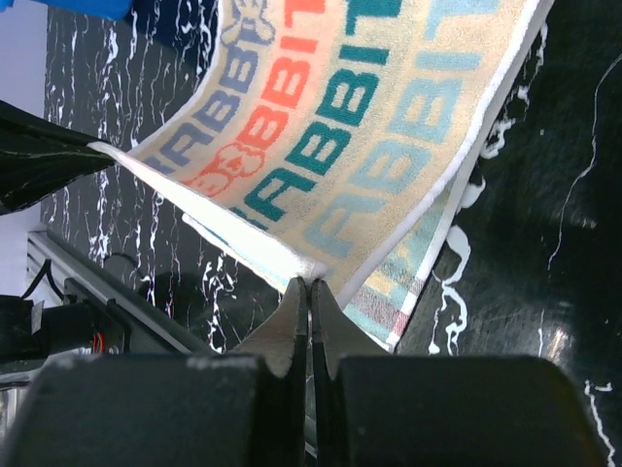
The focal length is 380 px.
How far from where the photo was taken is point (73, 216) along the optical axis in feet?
1.902

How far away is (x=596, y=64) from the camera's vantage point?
0.182 meters

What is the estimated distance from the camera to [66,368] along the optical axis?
34 millimetres

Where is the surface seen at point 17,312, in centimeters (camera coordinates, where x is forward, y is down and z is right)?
(44.8, 8.9, -35.4)

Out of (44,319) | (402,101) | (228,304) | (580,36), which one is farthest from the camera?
(44,319)

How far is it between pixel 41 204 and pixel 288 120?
0.597 metres

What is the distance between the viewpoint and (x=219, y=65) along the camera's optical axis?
326 mm

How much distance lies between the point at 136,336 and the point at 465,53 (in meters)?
0.463

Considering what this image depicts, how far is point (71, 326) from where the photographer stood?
49.7cm

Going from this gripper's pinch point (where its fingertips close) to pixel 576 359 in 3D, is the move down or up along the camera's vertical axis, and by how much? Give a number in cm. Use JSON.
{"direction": "down", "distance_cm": 4.3}

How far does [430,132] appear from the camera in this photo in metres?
0.228

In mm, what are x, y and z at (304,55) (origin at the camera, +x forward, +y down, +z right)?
(279, -134, -8)

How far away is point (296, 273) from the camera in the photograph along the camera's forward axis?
0.144 m

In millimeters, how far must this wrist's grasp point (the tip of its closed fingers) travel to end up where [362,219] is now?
96

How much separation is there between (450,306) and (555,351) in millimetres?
58

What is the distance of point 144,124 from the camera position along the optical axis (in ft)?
1.440

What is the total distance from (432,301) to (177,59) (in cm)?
34.7

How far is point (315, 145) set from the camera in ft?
0.890

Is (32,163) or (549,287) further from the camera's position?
(32,163)

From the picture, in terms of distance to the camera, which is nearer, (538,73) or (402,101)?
(538,73)

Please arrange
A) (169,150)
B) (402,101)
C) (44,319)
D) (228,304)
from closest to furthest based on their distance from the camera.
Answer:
(402,101) < (169,150) < (228,304) < (44,319)

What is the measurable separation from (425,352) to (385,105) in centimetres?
16.1

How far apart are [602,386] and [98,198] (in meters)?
0.568

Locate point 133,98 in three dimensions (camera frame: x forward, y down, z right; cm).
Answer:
(45.0, -16.5, -21.6)

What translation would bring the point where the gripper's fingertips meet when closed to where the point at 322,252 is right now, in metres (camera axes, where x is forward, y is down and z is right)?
(0.079, -0.011, 0.006)

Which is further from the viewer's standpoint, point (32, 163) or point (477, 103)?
point (32, 163)

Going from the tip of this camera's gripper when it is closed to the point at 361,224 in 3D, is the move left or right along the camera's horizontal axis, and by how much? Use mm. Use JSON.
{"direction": "right", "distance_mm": 30}
